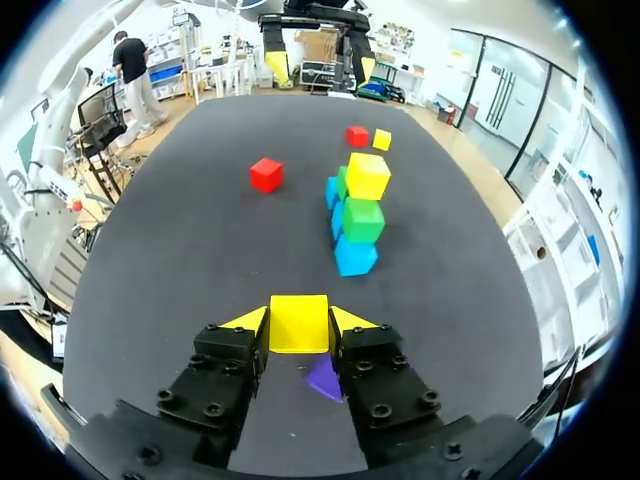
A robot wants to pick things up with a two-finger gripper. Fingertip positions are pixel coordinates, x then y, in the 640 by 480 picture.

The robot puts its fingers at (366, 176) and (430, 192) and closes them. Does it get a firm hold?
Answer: No

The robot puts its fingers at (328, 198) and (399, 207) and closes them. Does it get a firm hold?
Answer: Yes

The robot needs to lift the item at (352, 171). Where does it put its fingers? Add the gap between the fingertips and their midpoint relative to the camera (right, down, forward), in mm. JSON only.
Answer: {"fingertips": [[342, 200], [387, 203]], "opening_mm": 43, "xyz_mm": [52, -28, 182]}

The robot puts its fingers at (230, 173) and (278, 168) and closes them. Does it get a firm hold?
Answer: No

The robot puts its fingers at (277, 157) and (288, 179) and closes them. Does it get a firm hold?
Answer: No

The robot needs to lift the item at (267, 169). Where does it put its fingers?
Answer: [[246, 172], [288, 190]]

